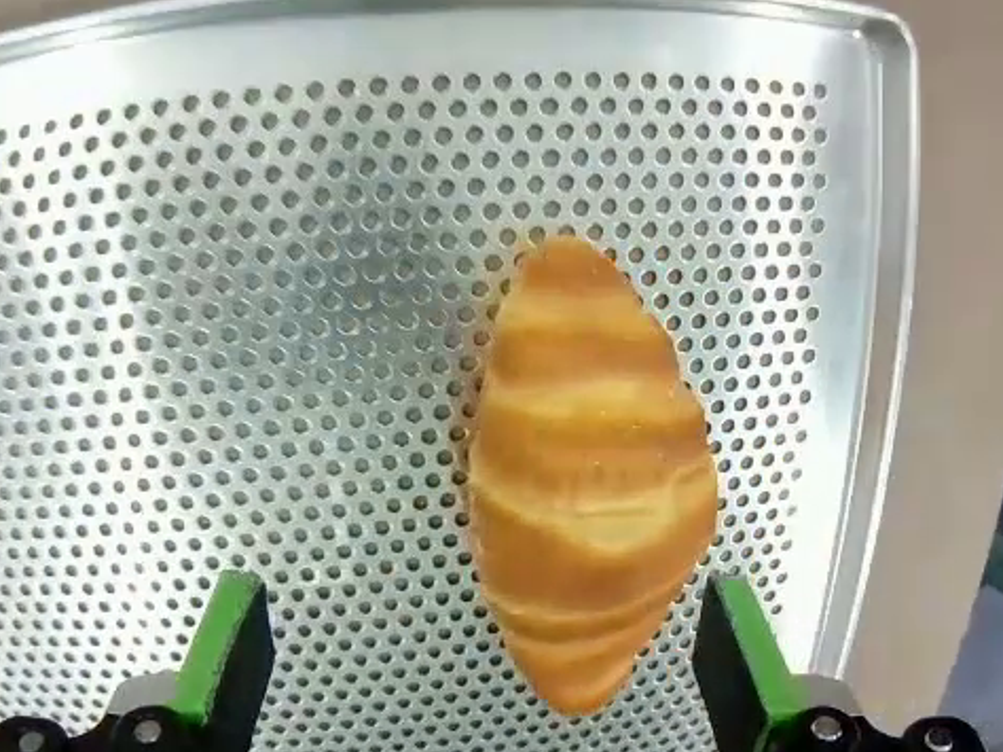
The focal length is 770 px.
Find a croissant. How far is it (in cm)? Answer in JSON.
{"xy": [591, 467], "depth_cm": 17.7}
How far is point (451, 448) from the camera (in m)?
0.219
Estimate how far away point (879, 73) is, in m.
0.202
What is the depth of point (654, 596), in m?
0.190
